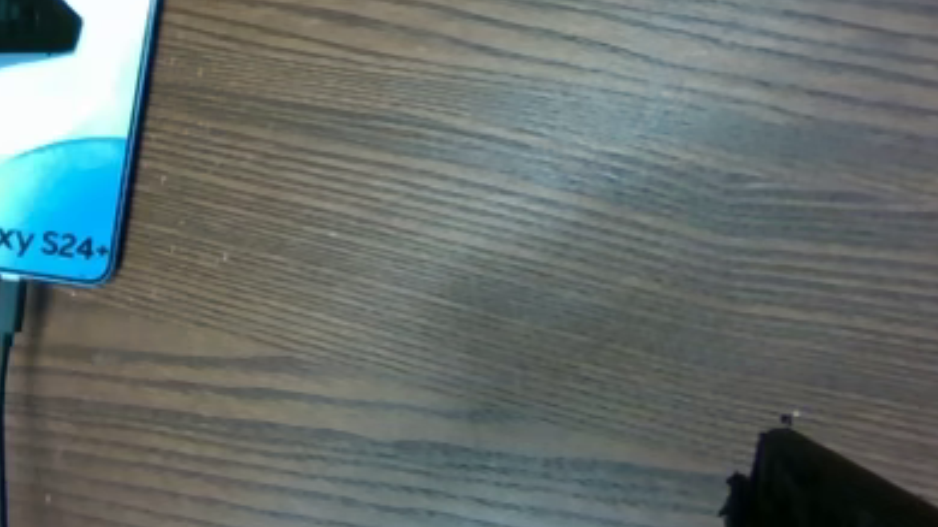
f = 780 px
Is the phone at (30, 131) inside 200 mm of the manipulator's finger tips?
no
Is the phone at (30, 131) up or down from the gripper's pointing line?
down
